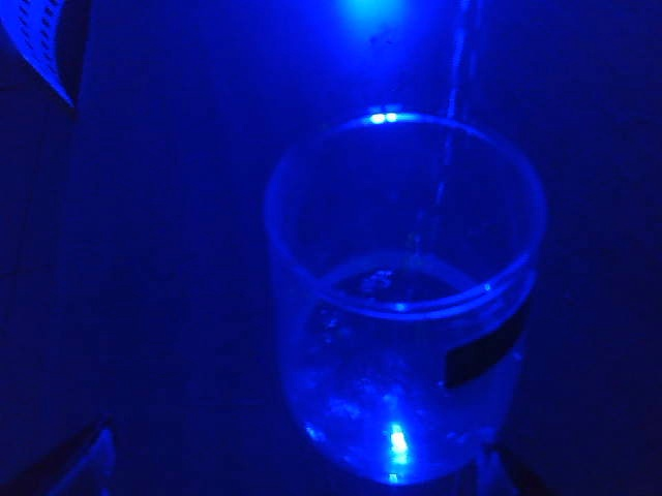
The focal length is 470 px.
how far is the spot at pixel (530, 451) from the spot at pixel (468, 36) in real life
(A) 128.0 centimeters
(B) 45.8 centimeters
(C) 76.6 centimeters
(B)
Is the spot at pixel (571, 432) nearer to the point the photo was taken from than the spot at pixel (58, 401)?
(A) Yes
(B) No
(A)
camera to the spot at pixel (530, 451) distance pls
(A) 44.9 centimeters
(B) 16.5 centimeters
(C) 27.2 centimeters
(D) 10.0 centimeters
(C)
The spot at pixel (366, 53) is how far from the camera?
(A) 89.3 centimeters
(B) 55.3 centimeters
(B)
